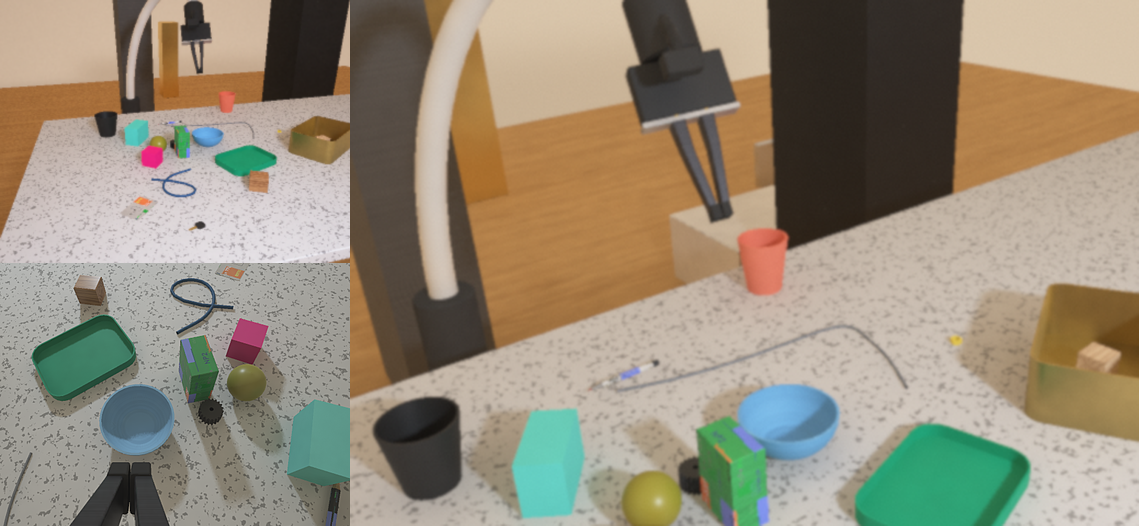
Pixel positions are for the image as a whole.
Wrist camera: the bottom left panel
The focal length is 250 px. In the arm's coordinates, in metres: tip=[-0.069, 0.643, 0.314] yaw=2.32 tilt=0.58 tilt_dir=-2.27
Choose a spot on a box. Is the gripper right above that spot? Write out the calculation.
Box: pixel (197, 368)
Where the gripper would land: (154, 503)
Gap right in the picture ≈ 0.064 m
Gap up in the picture ≈ 0.161 m
Picture right, in the arm's axes = (cos(yaw), sin(yaw)) = (cos(2.32), sin(2.32)) = (-0.681, 0.732)
Picture up, in the arm's axes = (-sin(yaw), cos(yaw)) = (-0.732, -0.681)
Move = gap right · picture right + gap up · picture up = 0.064 · (-0.681, 0.732) + 0.161 · (-0.732, -0.681) = (-0.161, -0.063) m
Goal = tip + move = (-0.069, 0.643) + (-0.161, -0.063) = (-0.230, 0.580) m
Distance to move = √((-0.161)² + (-0.063)²) = 0.173 m
Lined up (within 0.02 m)? 0.173 ≥ 0.02, so no
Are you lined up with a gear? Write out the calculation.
Gear: pixel (210, 411)
Where the gripper would land: (154, 503)
Gap right in the picture ≈ 0.087 m
Gap up in the picture ≈ 0.126 m
Picture right, in the arm's axes = (cos(yaw), sin(yaw)) = (cos(2.32), sin(2.32)) = (-0.681, 0.732)
Picture up, in the arm's axes = (-sin(yaw), cos(yaw)) = (-0.732, -0.681)
Move = gap right · picture right + gap up · picture up = 0.087 · (-0.681, 0.732) + 0.126 · (-0.732, -0.681) = (-0.151, -0.022) m
Goal = tip + move = (-0.069, 0.643) + (-0.151, -0.022) = (-0.220, 0.621) m
Distance to move = √((-0.151)² + (-0.022)²) = 0.153 m
Lined up (within 0.02 m)? 0.153 ≥ 0.02, so no
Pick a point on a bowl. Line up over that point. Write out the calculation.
Bowl: pixel (136, 420)
Where the gripper would land: (154, 503)
Gap right in the picture ≈ -0.026 m
Gap up in the picture ≈ 0.121 m
Picture right, in the arm's axes = (cos(yaw), sin(yaw)) = (cos(2.32), sin(2.32)) = (-0.681, 0.732)
Picture up, in the arm's axes = (-sin(yaw), cos(yaw)) = (-0.732, -0.681)
Move = gap right · picture right + gap up · picture up = -0.026 · (-0.681, 0.732) + 0.121 · (-0.732, -0.681) = (-0.071, -0.101) m
Goal = tip + move = (-0.069, 0.643) + (-0.071, -0.101) = (-0.140, 0.542) m
Distance to move = √((-0.071)² + (-0.101)²) = 0.123 m
Lined up before moving (within 0.02 m)? 0.123 ≥ 0.02, so no
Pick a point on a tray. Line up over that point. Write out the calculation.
Tray: pixel (83, 357)
Where the gripper would land: (154, 503)
Gap right in the picture ≈ -0.129 m
Gap up in the picture ≈ 0.246 m
Picture right, in the arm's axes = (cos(yaw), sin(yaw)) = (cos(2.32), sin(2.32)) = (-0.681, 0.732)
Picture up, in the arm's axes = (-sin(yaw), cos(yaw)) = (-0.732, -0.681)
Move = gap right · picture right + gap up · picture up = -0.129 · (-0.681, 0.732) + 0.246 · (-0.732, -0.681) = (-0.092, -0.262) m
Goal = tip + move = (-0.069, 0.643) + (-0.092, -0.262) = (-0.161, 0.381) m
Distance to move = √((-0.092)² + (-0.262)²) = 0.278 m
Lined up before moving (within 0.02 m)? 0.278 ≥ 0.02, so no
